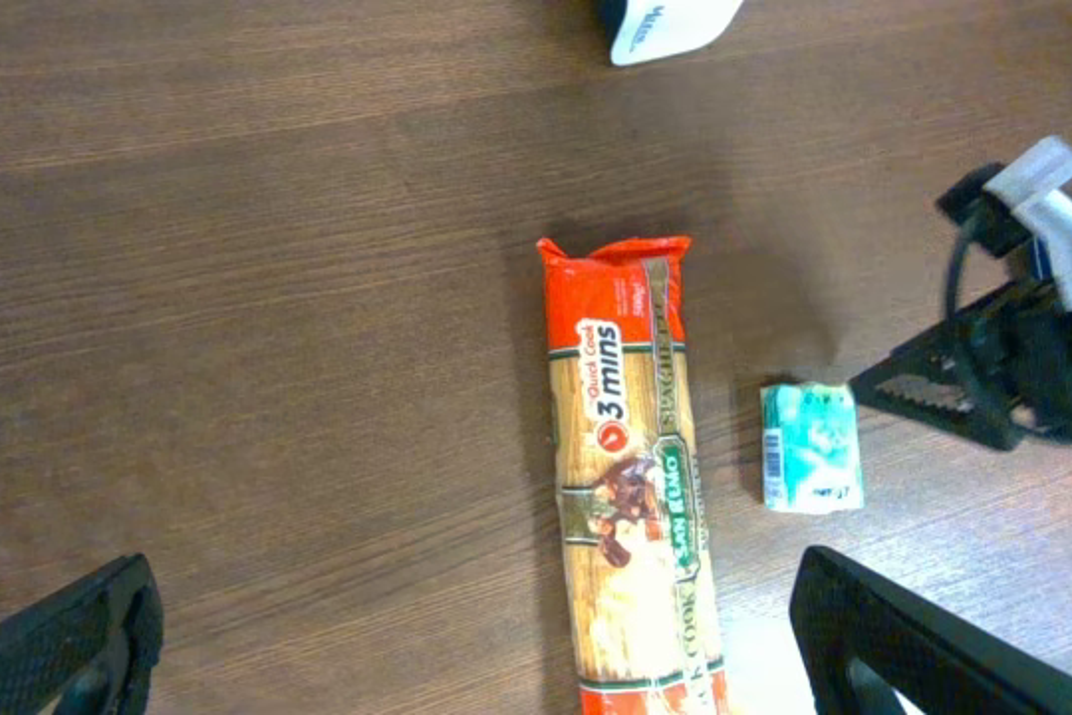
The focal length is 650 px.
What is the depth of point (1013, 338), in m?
0.299
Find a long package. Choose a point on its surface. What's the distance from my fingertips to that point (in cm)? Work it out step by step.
Where the fingertips would meet: at (474, 587), depth ≈ 9.5 cm
Long package: at (630, 497), depth ≈ 35.2 cm
Ahead = object depth − fingertip depth = 35.2 − 9.5 = 25.7 cm
Right of the fingertips ≈ 8.3 cm
Down from the fingertips ≈ 4.2 cm
Distance = √(ahead² + right² + down²) = √(25.7² + 8.3² + 4.2²) = 27.3 cm
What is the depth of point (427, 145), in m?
0.399
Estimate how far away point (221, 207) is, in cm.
37.0
